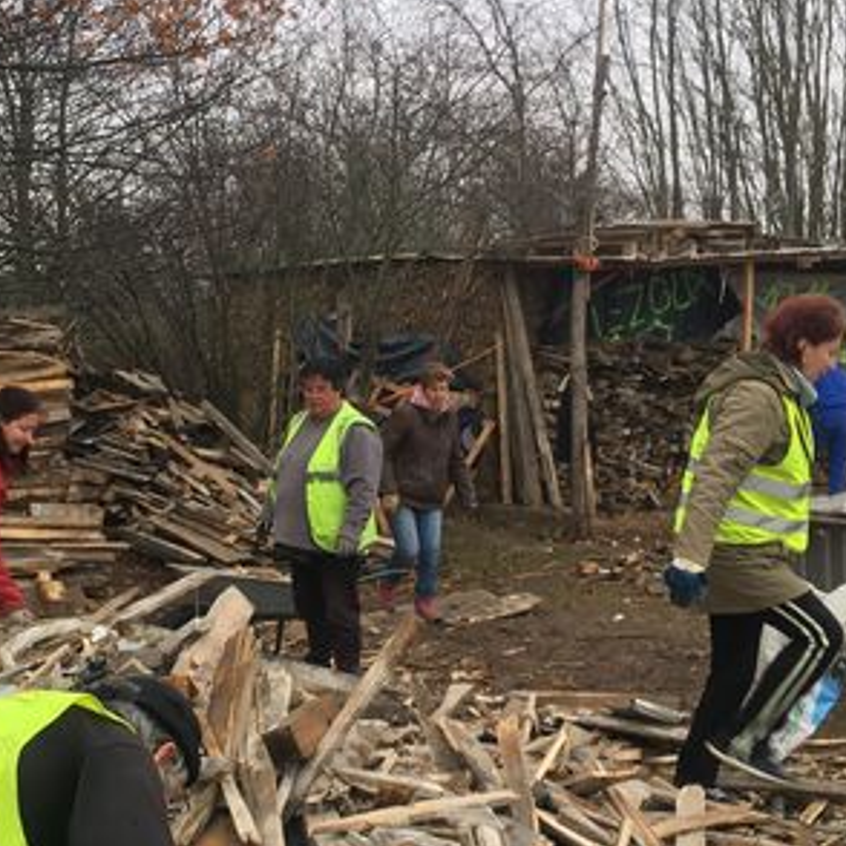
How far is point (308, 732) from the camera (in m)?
4.711
